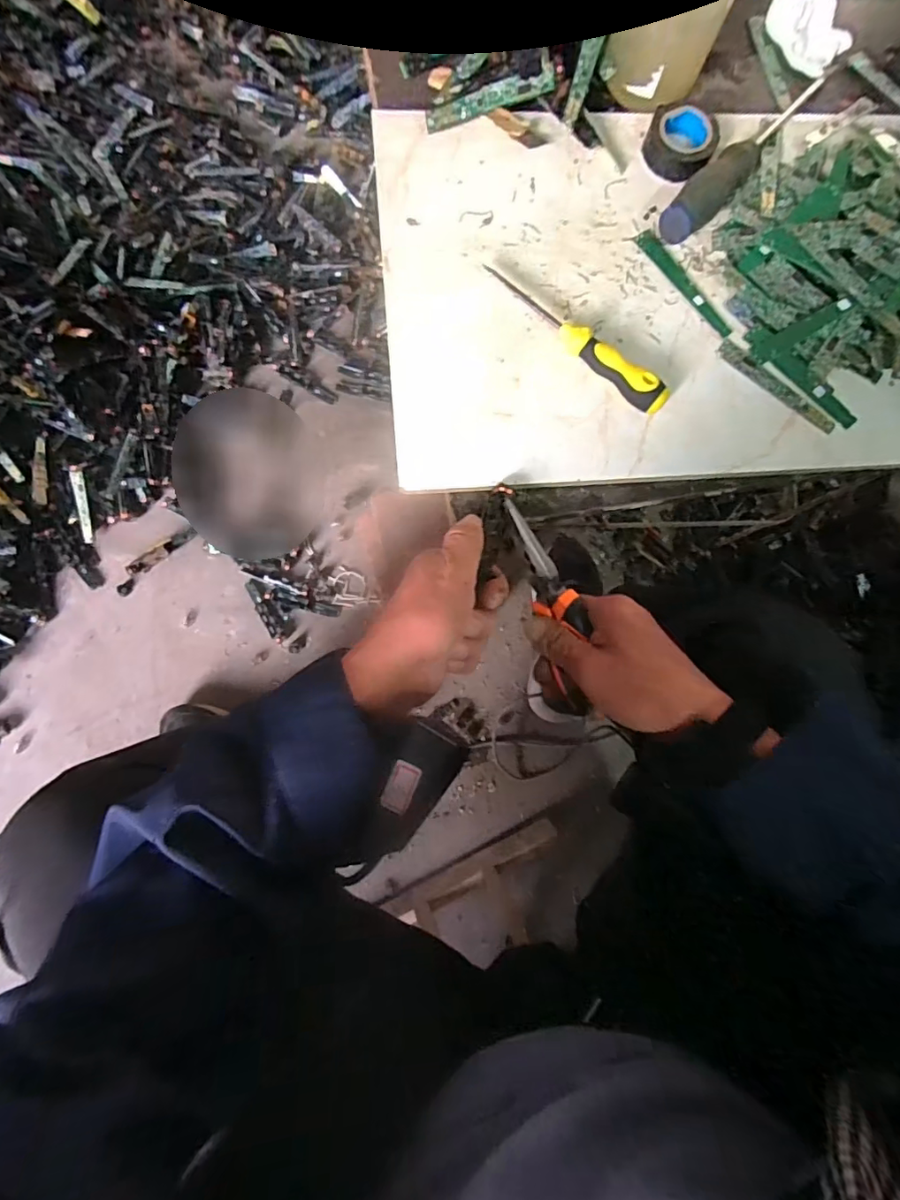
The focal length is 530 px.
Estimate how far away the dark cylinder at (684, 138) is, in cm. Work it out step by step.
Opposite edges: (680, 105), (680, 183)
Physical size across the view ~ 5.9 cm
Size in the image = 183 - 105 = 78 px
Depth = focal length * physical size / size in the image = 530 * 5.9 / 78 = 40.1 cm
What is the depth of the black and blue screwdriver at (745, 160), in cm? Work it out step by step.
Opposite edges: (660, 239), (842, 58)
Physical size across the view ~ 19.2 cm
Size in the image = sqrt((842 - 660)**2 + (239 - 58)**2) = 257 px
Depth = focal length * physical size / size in the image = 530 * 19.2 / 257 = 39.6 cm
